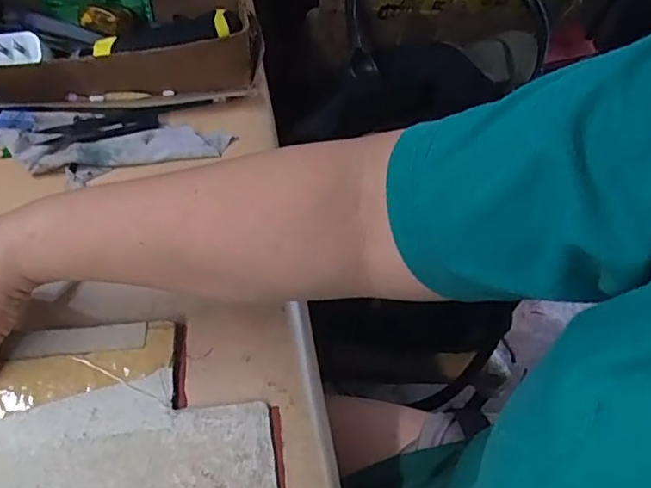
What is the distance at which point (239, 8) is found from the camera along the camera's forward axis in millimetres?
505

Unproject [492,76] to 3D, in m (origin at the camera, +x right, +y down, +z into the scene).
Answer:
(0.202, -0.204, 0.682)

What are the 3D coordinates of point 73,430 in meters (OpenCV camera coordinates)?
(-0.145, 0.108, 0.310)

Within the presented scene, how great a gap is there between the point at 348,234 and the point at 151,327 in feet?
0.51

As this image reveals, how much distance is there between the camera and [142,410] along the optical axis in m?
0.32

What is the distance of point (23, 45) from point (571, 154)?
416 millimetres

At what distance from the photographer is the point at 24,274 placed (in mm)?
282

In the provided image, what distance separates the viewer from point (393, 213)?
25.9 cm

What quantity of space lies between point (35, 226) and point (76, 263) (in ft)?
0.09

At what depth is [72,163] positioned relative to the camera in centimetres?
42.8

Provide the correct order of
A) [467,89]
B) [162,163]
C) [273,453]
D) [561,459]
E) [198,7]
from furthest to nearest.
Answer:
1. [467,89]
2. [198,7]
3. [162,163]
4. [273,453]
5. [561,459]

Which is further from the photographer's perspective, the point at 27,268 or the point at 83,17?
the point at 83,17

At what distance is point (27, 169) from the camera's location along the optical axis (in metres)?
0.42

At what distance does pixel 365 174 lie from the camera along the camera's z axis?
26.7 centimetres

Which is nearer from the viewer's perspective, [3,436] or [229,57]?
[3,436]

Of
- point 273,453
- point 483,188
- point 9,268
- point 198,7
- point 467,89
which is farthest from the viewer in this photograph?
point 467,89

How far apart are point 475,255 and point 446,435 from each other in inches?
10.16

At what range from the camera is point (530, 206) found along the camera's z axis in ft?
0.71

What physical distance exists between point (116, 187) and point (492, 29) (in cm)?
59.4

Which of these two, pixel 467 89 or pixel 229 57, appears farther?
pixel 467 89

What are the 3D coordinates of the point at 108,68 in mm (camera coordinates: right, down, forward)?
(-182, -147, 451)

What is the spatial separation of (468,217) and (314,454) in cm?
17.6

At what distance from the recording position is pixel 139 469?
0.30 metres
